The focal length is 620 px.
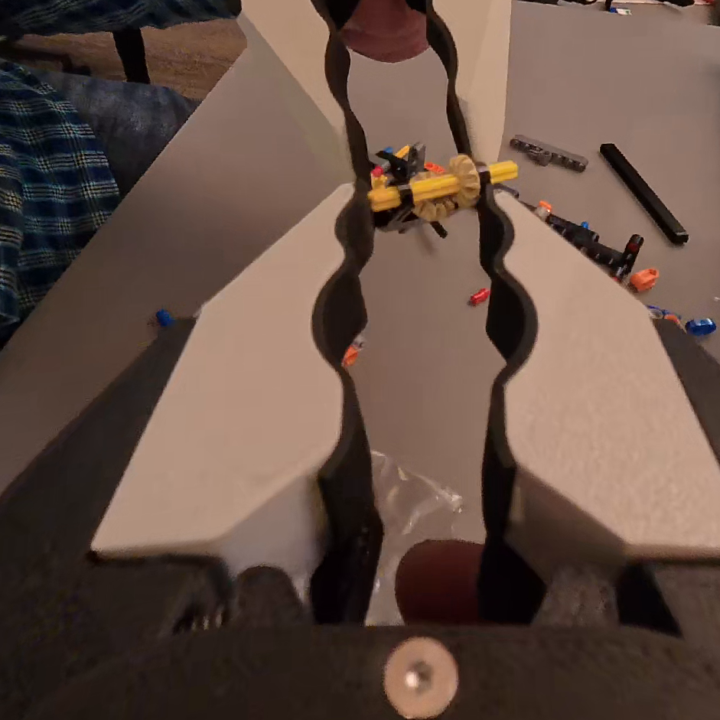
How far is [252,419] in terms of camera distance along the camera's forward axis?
80 mm

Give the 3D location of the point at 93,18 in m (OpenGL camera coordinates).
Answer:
(-0.144, 0.187, -0.326)

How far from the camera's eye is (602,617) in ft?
0.195

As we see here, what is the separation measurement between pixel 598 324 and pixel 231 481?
5.5 centimetres

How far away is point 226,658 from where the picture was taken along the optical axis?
0.057 meters

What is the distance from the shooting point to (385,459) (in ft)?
0.856

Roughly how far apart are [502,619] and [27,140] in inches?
14.17

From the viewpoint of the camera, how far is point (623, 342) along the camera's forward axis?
0.282ft

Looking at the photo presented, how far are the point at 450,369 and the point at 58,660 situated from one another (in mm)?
238

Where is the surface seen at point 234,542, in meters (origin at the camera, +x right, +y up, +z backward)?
(-0.012, -0.018, -0.069)

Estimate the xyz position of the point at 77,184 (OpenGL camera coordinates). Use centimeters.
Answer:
(-17.2, 11.1, -38.8)

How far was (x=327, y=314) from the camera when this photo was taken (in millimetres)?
97

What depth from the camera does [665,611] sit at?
6.2 cm

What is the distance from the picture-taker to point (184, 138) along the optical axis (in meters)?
0.402

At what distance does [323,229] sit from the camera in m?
0.112
